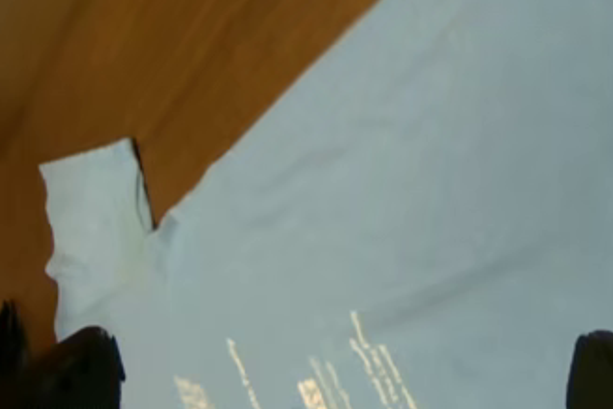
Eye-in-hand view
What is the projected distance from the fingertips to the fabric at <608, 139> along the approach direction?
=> 0.145 meters ahead.
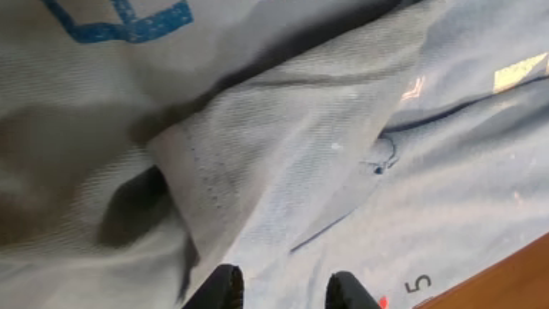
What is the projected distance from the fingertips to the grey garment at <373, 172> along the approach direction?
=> 0.079 meters ahead.
